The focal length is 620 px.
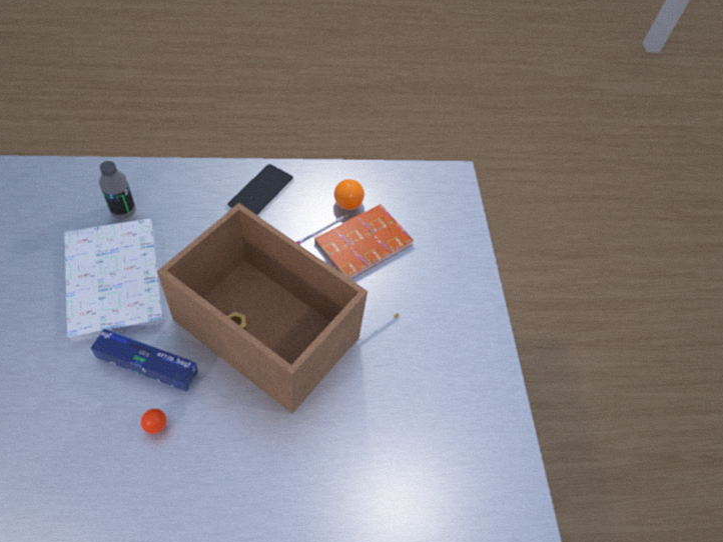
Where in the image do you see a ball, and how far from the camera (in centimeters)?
(153, 421), 103.2 centimeters

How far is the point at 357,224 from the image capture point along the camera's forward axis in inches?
52.60

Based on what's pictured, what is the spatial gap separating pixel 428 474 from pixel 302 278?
41.6 cm

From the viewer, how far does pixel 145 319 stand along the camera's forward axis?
3.799 feet

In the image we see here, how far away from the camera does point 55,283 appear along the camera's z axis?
1.206 metres

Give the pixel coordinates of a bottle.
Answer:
[116, 191]

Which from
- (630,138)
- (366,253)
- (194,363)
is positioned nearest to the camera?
(194,363)

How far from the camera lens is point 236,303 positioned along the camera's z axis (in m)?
1.214

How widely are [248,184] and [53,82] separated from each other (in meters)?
1.562

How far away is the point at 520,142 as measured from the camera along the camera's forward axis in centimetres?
250.8

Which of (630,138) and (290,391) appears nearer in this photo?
(290,391)

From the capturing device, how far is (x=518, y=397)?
1160 millimetres

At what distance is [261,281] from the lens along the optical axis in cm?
124.8

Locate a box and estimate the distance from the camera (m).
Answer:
(144, 359), 1.092 m

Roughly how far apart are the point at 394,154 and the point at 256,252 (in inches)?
51.58

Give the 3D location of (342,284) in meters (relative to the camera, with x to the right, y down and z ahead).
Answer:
(-0.033, 0.023, 1.077)

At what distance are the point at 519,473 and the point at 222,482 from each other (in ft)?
1.669

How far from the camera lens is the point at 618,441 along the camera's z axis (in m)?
1.828

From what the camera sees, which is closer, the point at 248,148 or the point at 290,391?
the point at 290,391

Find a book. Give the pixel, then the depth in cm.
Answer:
[364,241], 131.2 cm

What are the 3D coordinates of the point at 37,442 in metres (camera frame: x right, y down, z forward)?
(-0.543, 0.288, 1.035)
